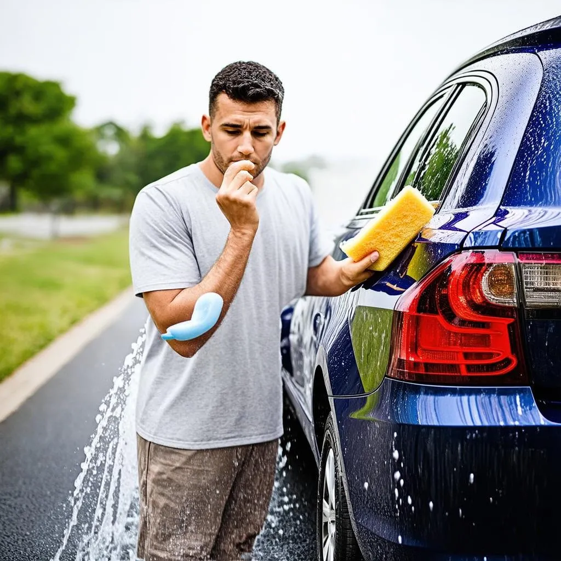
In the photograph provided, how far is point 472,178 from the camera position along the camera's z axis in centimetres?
203

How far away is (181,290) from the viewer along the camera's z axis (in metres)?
2.25

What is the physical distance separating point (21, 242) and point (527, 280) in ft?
97.9

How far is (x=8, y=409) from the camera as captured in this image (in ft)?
18.7

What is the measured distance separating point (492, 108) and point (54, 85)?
2258 inches

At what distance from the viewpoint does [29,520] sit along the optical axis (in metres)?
3.75

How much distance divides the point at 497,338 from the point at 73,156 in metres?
47.8

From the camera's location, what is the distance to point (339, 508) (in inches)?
97.2

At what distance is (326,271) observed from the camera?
2639mm

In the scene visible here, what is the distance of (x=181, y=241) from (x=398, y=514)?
39.2 inches

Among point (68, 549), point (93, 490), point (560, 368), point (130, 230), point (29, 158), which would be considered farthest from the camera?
point (29, 158)

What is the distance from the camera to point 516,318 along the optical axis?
6.02ft

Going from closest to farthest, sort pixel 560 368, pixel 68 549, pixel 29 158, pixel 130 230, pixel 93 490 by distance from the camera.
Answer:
pixel 560 368
pixel 130 230
pixel 68 549
pixel 93 490
pixel 29 158

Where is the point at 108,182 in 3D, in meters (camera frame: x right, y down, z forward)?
(-17.29, -9.90, 79.56)

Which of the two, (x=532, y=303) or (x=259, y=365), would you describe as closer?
(x=532, y=303)

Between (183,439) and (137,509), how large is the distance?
1.54 m

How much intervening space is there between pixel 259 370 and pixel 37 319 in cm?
839

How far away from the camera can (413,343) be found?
6.26 ft

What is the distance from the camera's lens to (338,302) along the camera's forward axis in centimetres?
266

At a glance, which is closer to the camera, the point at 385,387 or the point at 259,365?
the point at 385,387

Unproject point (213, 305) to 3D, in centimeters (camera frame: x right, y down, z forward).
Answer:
(-17, 7, 205)

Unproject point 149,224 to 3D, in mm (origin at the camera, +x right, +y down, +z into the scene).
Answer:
(-381, -163, 2297)
